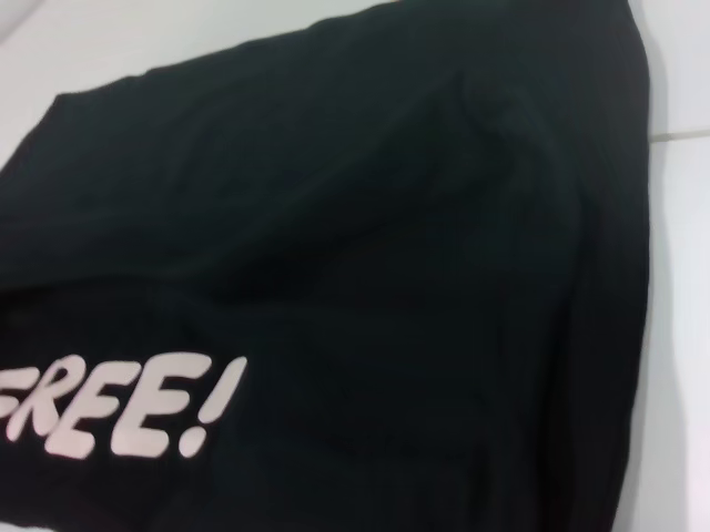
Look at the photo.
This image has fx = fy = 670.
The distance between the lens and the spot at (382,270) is 13.1 inches.
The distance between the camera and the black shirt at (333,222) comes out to 14.4 inches.
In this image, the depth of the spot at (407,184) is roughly 14.4 inches.
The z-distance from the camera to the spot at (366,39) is 19.7 inches.
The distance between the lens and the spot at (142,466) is 12.2 inches.
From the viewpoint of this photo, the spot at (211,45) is 23.8 inches away.
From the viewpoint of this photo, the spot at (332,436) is 11.1 inches away.
